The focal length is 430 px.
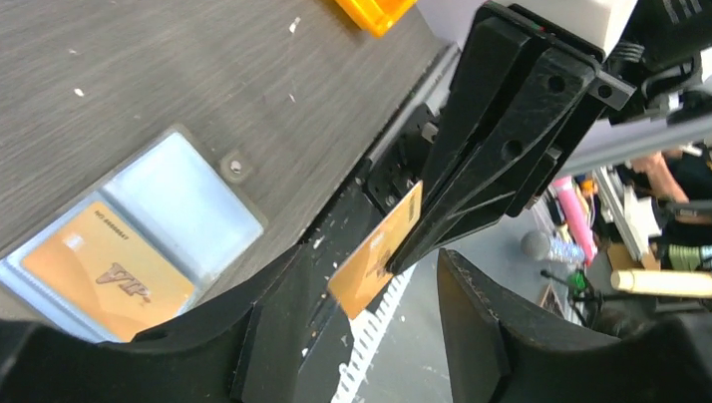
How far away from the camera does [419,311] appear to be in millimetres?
489

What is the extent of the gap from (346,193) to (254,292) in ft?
1.175

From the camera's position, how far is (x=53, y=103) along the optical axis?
0.923 feet

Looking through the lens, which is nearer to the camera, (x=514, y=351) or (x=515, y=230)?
(x=514, y=351)

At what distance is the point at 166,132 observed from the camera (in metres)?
0.321

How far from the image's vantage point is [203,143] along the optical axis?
34.9cm

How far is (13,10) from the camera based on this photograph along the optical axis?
27.9 cm

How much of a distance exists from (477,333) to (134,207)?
26.7 cm

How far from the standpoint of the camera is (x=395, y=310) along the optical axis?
0.463 metres

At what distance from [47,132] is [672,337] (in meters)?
0.329

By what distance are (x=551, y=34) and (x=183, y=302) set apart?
0.273 meters

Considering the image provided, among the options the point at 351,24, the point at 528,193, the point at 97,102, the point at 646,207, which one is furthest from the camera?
the point at 646,207

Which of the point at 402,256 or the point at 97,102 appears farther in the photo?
the point at 97,102

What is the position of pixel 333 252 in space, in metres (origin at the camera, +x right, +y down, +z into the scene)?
(-0.021, 0.050, 0.421)

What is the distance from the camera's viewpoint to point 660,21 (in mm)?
204

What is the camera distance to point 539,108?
0.177 metres

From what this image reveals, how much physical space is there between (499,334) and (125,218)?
0.908 ft

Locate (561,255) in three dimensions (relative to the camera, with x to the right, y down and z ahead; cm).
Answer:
(37.0, 9.8, 75.2)

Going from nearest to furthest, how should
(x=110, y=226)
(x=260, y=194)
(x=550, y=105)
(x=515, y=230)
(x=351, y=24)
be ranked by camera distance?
1. (x=550, y=105)
2. (x=110, y=226)
3. (x=260, y=194)
4. (x=351, y=24)
5. (x=515, y=230)

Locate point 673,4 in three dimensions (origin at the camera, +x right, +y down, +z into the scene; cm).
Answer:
(15.4, -9.5, 19.7)

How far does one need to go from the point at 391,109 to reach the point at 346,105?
8.4 centimetres

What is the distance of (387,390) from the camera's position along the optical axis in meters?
0.425

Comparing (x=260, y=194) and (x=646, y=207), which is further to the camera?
(x=646, y=207)
